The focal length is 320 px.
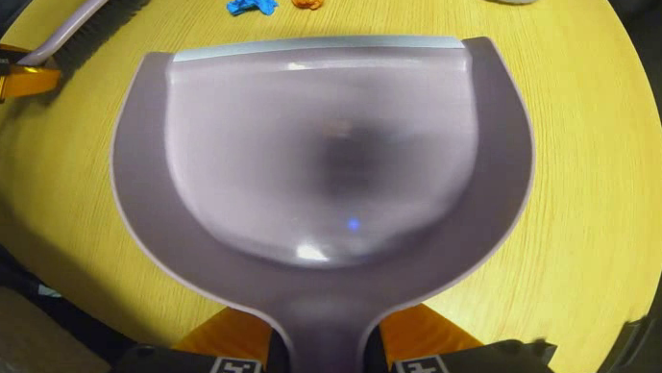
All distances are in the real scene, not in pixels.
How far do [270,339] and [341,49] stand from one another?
0.161 metres

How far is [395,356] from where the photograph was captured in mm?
85

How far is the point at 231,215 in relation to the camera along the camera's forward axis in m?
0.156

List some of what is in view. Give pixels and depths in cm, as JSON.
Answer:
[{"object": "broom", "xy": [77, 25], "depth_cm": 19.0}]

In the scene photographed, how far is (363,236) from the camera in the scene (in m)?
0.157

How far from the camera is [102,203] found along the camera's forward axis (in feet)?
0.721

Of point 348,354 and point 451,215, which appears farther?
point 451,215

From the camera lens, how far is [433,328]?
0.100 meters

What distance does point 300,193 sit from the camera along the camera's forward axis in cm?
16.2

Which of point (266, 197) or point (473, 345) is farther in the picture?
point (266, 197)

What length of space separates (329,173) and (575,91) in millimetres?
274

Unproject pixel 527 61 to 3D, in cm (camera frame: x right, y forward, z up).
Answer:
(19.6, 23.4, 13.2)

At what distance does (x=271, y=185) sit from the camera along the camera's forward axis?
0.162 m

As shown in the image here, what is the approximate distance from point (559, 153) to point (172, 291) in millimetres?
345

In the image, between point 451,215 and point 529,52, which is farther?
point 529,52

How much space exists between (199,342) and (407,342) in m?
0.072

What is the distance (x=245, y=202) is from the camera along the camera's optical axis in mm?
159

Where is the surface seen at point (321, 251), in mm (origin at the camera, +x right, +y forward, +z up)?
(-5, 156, -38)
